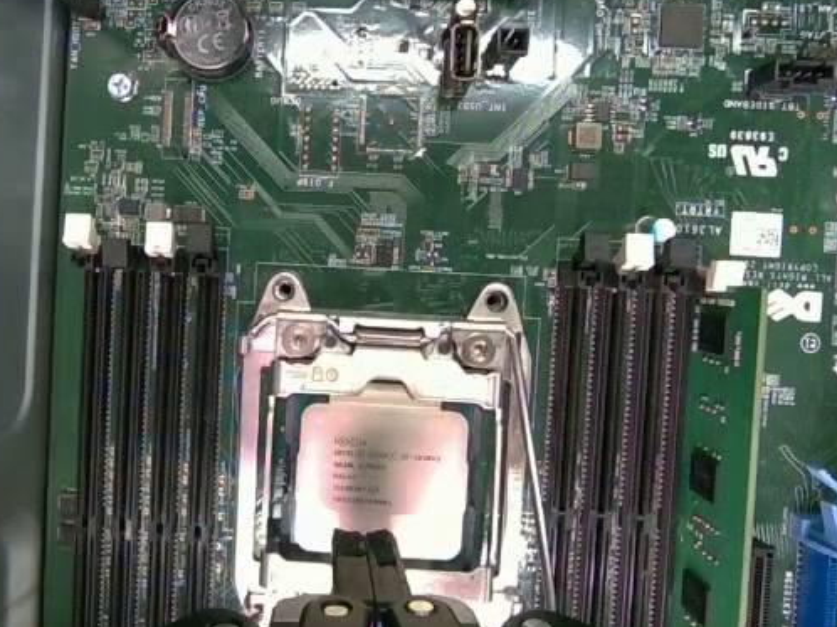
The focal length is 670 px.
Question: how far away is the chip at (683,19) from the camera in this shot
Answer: Roughly 17.2 cm

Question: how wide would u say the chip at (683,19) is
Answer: Roughly 1.1 cm

